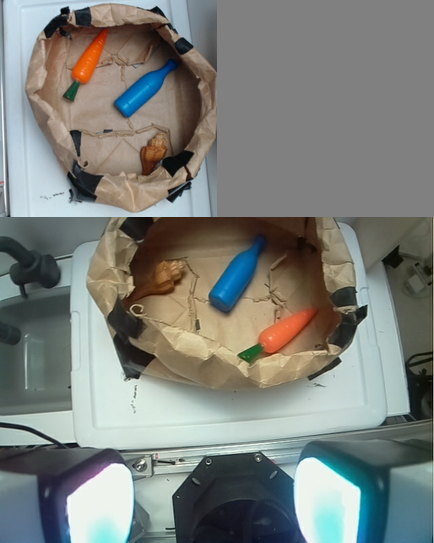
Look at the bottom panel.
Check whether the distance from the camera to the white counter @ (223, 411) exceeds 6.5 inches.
yep
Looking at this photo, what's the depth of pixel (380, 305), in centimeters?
about 30.0 centimeters
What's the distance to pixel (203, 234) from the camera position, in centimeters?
about 28.8 centimeters
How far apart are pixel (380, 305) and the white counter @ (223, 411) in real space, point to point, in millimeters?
about 272 millimeters
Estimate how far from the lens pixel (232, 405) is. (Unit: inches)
about 11.3 inches
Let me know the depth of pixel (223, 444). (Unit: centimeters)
about 28.6 centimeters
